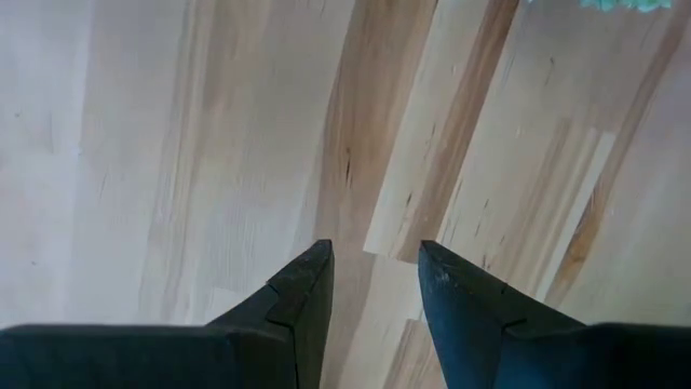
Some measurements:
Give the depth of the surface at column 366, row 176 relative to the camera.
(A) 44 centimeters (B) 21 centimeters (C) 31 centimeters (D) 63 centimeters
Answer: (B)
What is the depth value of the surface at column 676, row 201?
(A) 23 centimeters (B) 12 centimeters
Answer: (A)
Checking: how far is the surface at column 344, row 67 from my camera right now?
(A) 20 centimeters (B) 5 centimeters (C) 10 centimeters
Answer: (A)
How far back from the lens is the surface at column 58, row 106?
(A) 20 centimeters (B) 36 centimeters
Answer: (A)
